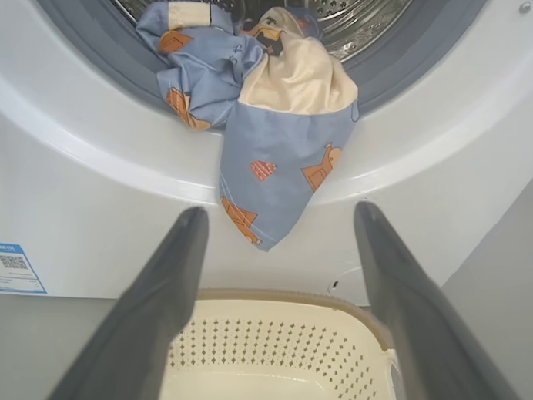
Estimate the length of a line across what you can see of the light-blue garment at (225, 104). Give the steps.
Physical size: about 21.8 cm
Edge pixels: (137, 27), (319, 185)
Apparent size = sqrt((319 - 137)^2 + (185 - 27)^2) = 241 px
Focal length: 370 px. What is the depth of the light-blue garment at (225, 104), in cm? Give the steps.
Distance from the camera = focal length * physical size / apparent size = 370 * 21.8 / 241 = 33.5 cm
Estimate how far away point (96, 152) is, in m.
0.330
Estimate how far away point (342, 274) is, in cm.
47.1
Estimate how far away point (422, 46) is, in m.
0.291
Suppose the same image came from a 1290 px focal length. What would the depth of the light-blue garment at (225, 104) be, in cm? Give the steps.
Distance from the camera = focal length * physical size / apparent size = 1290 * 21.8 / 241 = 116.7 cm
